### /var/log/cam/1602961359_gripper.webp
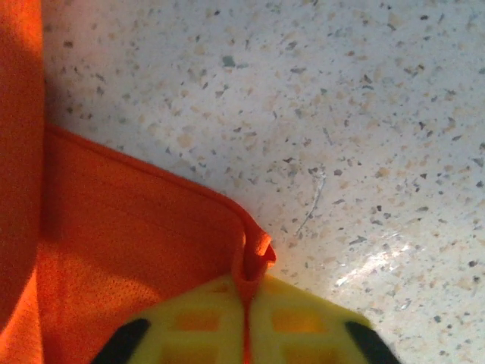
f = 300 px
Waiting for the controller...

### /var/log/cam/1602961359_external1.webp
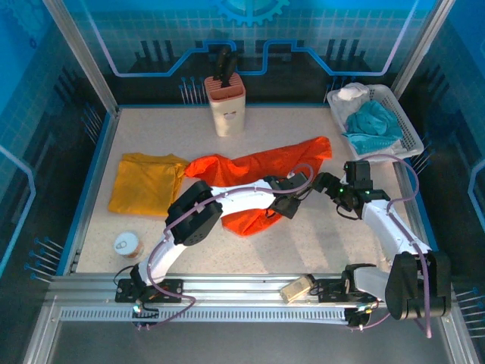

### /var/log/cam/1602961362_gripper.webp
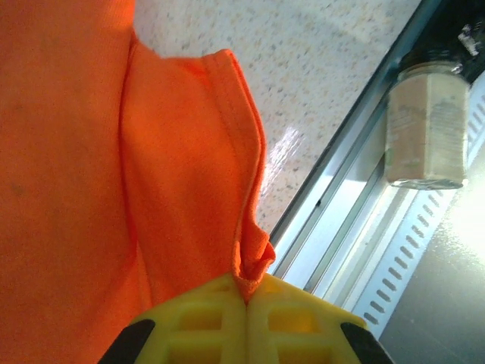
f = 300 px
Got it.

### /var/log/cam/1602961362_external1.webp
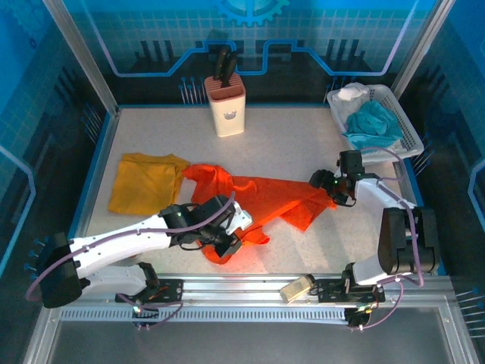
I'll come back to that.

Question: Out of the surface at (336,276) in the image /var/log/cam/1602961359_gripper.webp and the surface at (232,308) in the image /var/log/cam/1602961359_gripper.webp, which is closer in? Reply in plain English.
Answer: Between the surface at (336,276) in the image /var/log/cam/1602961359_gripper.webp and the surface at (232,308) in the image /var/log/cam/1602961359_gripper.webp, the lens is nearest to the surface at (232,308) in the image /var/log/cam/1602961359_gripper.webp.

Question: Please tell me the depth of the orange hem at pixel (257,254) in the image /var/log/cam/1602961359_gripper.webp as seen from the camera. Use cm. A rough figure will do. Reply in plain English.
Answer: Looking through the camera, the orange hem at pixel (257,254) in the image /var/log/cam/1602961359_gripper.webp is about 9 cm away.

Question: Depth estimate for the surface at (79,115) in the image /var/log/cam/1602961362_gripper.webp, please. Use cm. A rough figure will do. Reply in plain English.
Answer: The surface at (79,115) in the image /var/log/cam/1602961362_gripper.webp has a depth from the camera of 16 cm.

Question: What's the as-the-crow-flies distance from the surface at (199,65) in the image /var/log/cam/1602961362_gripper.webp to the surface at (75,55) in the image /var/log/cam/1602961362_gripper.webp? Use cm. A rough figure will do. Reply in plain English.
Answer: Measured point to point, the surface at (199,65) in the image /var/log/cam/1602961362_gripper.webp and the surface at (75,55) in the image /var/log/cam/1602961362_gripper.webp are 7 cm apart.

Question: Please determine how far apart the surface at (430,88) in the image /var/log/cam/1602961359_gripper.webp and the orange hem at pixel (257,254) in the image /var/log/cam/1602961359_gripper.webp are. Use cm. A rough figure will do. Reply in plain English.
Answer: The straight-line distance between the surface at (430,88) in the image /var/log/cam/1602961359_gripper.webp and the orange hem at pixel (257,254) in the image /var/log/cam/1602961359_gripper.webp is 7 cm.

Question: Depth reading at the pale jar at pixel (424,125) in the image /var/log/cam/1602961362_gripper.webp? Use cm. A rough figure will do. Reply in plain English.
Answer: The pale jar at pixel (424,125) in the image /var/log/cam/1602961362_gripper.webp lies at roughly 22 cm from the camera.

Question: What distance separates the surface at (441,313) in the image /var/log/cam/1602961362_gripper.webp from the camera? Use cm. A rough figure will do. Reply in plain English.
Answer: Along the camera's viewing axis, the surface at (441,313) in the image /var/log/cam/1602961362_gripper.webp is 28 cm out.

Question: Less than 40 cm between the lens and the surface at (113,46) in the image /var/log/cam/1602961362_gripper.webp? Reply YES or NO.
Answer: YES

